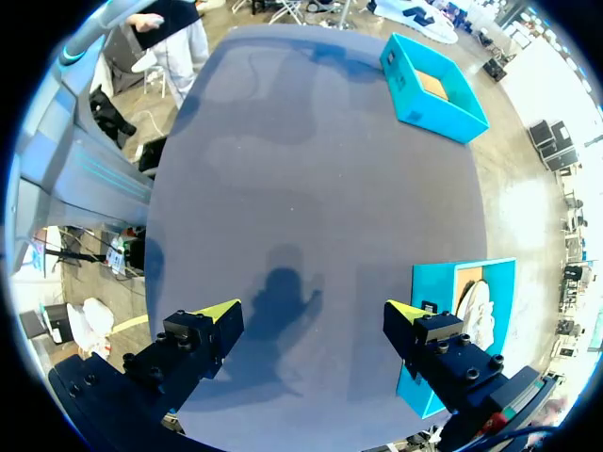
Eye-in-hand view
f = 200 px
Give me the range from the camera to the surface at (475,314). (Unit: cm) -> ~36.3 centimetres
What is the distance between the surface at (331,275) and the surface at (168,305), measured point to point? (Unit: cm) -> ~38.3 centimetres
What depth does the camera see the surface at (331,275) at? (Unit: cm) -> ~39.8 centimetres
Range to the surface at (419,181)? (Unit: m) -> ~0.456 metres
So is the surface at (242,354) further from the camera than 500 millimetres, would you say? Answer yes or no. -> no
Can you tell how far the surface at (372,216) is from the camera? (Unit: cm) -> ~42.5 centimetres
